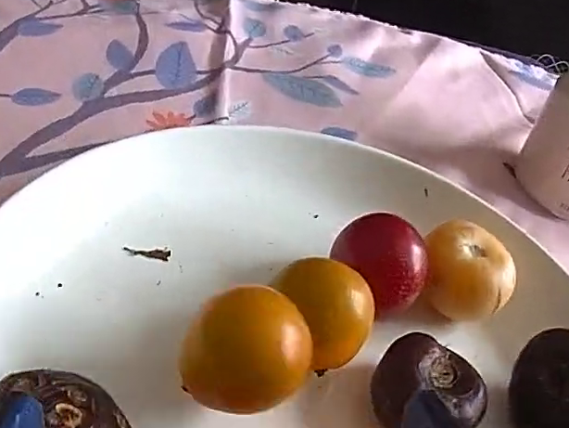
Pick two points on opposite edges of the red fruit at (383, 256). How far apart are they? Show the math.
True span: about 3.8 cm
Edge pixels: (355, 219), (416, 299)
Span in pixels = sqrt((416 - 355)^2 + (299 - 219)^2) = 101 px
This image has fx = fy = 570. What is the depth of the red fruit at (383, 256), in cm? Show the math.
Distance from the camera = focal length * true span / span in pixels = 570 * 3.8 / 101 = 21.4 cm
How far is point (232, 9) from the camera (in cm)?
39.7
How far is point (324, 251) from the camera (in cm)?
24.2
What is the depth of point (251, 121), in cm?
30.7
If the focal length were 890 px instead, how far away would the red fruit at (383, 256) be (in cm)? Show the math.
Distance from the camera = focal length * true span / span in pixels = 890 * 3.8 / 101 = 33.5 cm
